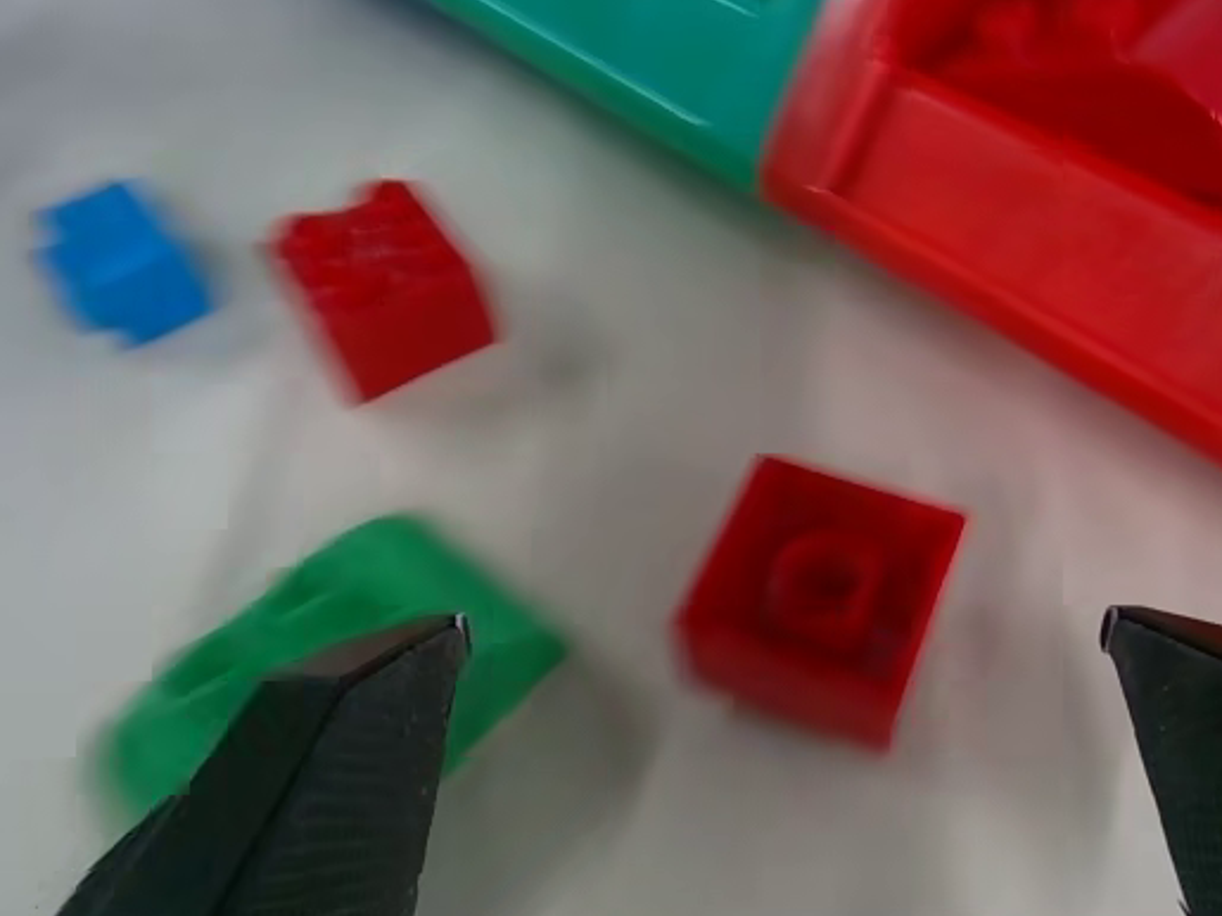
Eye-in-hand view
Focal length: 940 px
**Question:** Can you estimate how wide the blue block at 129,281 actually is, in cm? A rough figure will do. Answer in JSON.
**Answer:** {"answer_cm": 2}

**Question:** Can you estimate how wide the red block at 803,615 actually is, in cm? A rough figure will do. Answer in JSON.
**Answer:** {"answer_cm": 3}

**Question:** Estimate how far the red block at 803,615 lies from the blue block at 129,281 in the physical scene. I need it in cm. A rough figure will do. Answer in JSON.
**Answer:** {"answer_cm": 15}

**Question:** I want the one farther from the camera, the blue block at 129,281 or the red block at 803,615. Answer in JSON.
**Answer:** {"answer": "blue block"}

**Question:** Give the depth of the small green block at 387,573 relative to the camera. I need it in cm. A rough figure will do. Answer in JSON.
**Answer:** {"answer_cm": 13}

